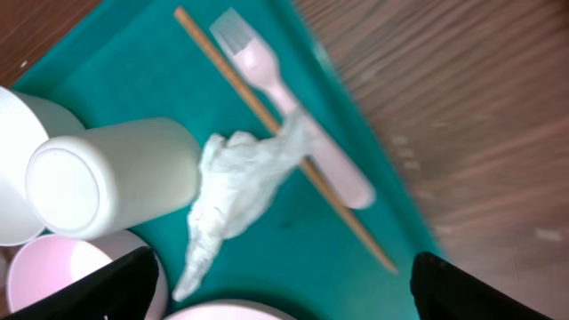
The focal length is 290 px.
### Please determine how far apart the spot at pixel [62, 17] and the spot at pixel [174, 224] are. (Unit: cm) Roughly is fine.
It's about 19 centimetres.

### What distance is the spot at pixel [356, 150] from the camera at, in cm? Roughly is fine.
Approximately 20 centimetres.

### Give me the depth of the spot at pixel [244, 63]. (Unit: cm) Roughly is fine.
It's 20 centimetres away.

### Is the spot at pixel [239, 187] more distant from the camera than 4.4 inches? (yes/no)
yes

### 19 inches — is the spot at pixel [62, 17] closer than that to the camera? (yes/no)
yes

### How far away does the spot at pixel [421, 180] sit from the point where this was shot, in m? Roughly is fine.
Approximately 0.20 metres.

